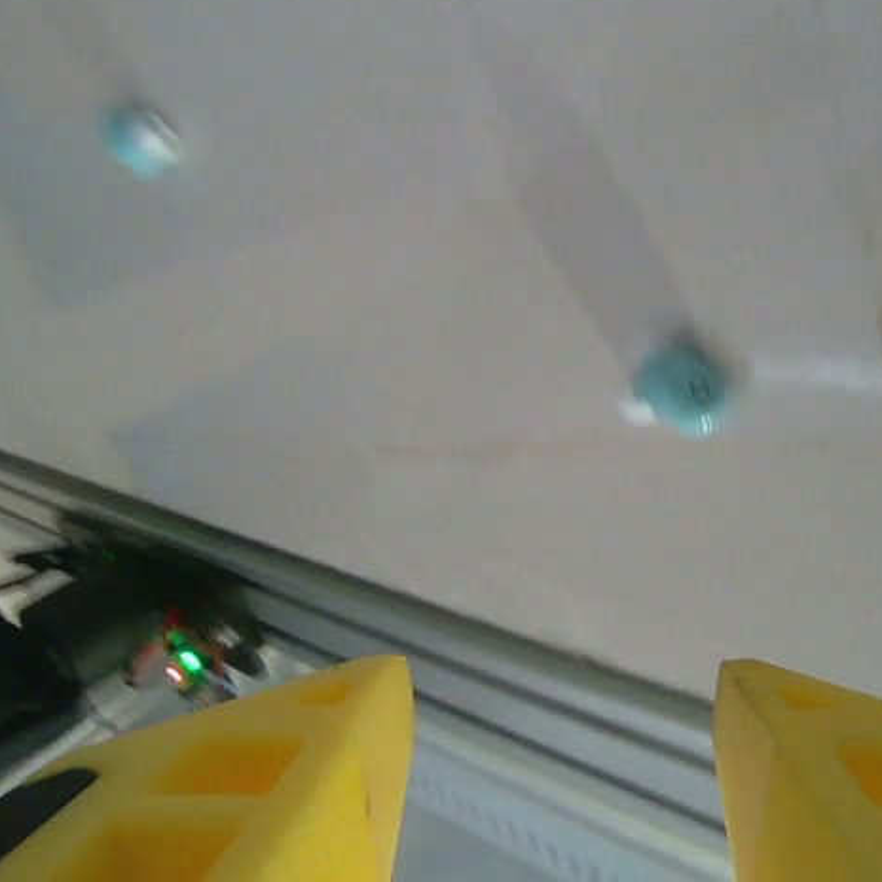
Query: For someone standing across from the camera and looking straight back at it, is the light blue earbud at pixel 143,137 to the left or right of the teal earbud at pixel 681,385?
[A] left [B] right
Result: B
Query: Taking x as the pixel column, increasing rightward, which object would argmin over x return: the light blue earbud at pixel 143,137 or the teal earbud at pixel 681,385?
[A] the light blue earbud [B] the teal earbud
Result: A
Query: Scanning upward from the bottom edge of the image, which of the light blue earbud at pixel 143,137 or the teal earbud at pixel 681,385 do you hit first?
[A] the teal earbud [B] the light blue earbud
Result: A
